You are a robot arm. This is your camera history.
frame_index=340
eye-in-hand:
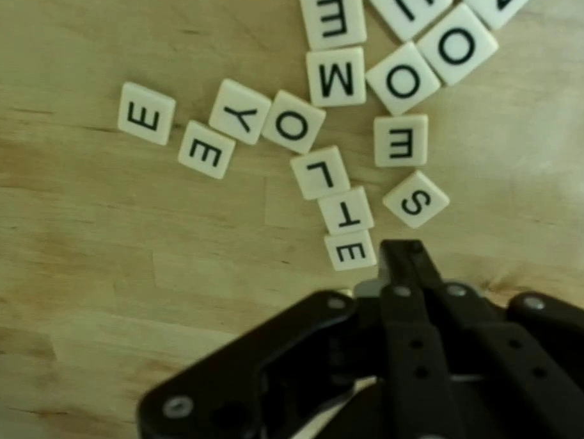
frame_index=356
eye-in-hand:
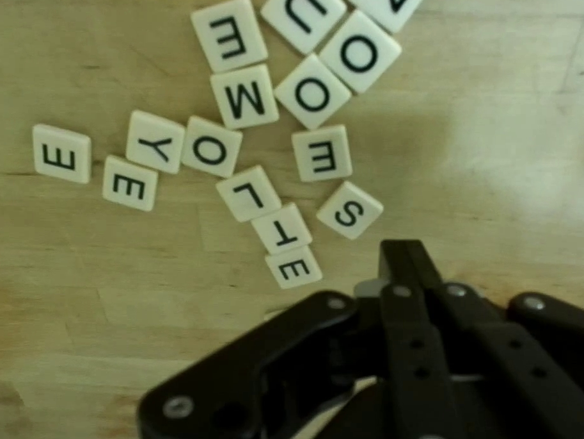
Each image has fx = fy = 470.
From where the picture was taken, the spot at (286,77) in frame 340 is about 164 mm away.
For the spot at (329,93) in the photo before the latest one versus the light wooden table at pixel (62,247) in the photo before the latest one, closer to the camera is the spot at (329,93) in the photo before the latest one.
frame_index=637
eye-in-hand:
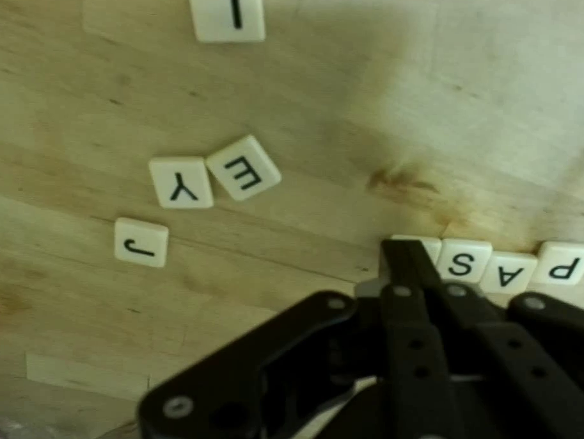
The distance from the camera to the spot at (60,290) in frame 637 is 204 mm.
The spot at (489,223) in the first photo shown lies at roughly 183 mm from the camera.
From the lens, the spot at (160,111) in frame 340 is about 174 mm away.
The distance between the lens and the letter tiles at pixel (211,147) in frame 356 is 166 mm.
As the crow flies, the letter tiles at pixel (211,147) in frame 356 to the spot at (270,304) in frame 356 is 80 mm.
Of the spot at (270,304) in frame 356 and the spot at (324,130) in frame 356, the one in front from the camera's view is the spot at (324,130) in frame 356.
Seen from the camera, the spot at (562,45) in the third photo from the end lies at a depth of 144 mm.
